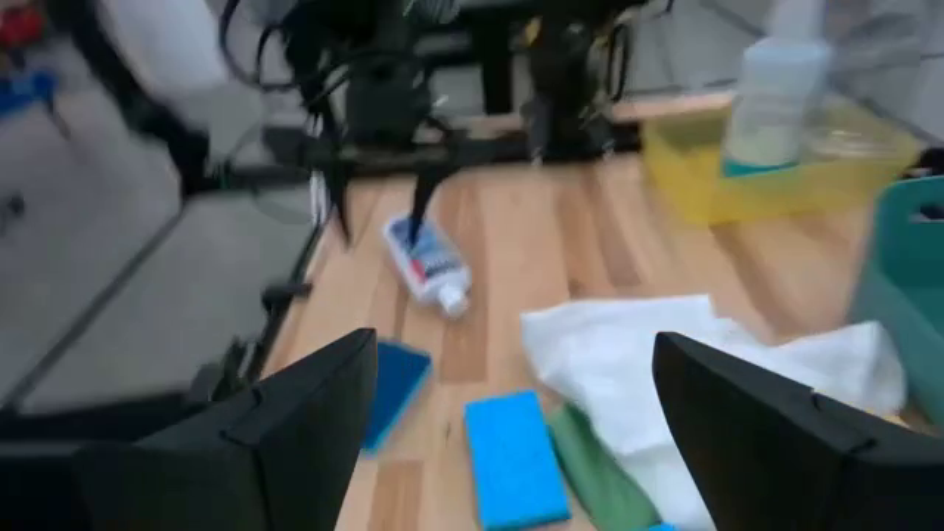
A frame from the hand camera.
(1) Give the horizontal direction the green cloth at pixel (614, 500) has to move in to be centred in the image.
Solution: left
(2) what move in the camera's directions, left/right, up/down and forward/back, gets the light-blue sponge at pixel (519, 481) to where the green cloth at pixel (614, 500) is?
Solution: right 6.8 cm, down 1.2 cm, back 0.6 cm
